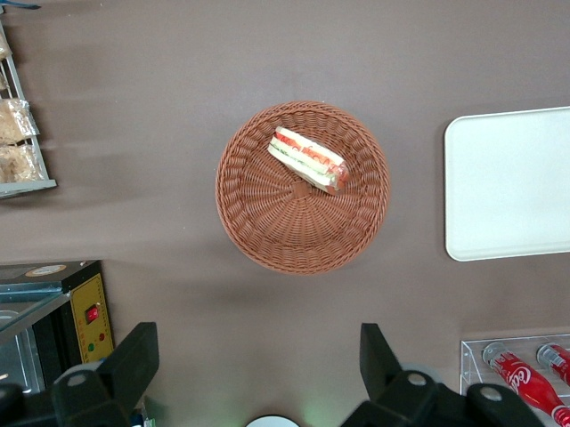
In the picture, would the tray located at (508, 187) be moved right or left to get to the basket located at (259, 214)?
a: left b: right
a
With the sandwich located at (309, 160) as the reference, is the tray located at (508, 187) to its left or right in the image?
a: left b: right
b
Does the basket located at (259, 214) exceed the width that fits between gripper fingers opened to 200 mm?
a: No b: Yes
b
